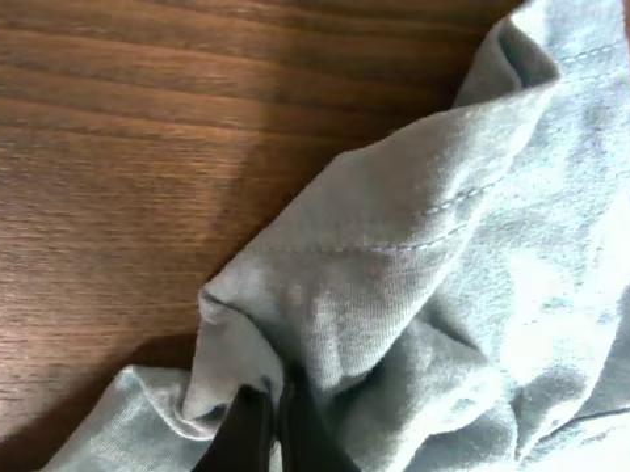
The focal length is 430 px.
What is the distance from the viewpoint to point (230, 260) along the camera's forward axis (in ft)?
0.328

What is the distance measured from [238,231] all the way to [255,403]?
40mm

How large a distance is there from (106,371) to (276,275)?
5.0cm

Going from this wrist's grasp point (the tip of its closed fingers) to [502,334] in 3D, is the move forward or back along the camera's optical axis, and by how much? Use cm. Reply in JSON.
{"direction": "forward", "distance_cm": 2.6}

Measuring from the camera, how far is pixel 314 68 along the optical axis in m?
0.090

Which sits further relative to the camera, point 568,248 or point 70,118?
point 568,248

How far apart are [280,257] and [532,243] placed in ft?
0.219

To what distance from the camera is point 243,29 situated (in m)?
0.083

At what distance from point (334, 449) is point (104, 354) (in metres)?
0.067

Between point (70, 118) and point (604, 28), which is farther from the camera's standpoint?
point (604, 28)

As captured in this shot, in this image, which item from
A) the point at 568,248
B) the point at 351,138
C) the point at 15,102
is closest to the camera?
the point at 15,102

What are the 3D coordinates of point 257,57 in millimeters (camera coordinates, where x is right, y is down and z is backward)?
(-12, -36, -86)

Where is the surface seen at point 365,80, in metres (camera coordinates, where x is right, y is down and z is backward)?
(0.011, -0.034, -0.093)

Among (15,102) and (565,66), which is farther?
(565,66)

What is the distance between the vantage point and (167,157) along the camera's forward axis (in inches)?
3.46

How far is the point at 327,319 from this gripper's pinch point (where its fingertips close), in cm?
1.9

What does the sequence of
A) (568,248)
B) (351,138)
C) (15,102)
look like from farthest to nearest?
(568,248) → (351,138) → (15,102)

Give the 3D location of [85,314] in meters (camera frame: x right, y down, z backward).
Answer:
(-0.054, 0.018, -0.095)

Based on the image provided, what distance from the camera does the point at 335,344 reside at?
0.100 metres

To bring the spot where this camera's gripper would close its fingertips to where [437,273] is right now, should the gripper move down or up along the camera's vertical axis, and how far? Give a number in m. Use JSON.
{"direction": "up", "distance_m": 0.025}

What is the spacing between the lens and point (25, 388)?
98 millimetres

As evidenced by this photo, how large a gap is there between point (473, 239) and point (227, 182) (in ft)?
0.204

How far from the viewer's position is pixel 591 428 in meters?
0.138

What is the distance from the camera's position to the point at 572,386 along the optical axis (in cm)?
13.1

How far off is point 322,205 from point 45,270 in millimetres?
63

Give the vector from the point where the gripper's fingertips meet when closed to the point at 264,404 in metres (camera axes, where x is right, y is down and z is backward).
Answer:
(0.000, -0.004, 0.021)

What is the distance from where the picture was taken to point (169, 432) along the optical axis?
0.106m
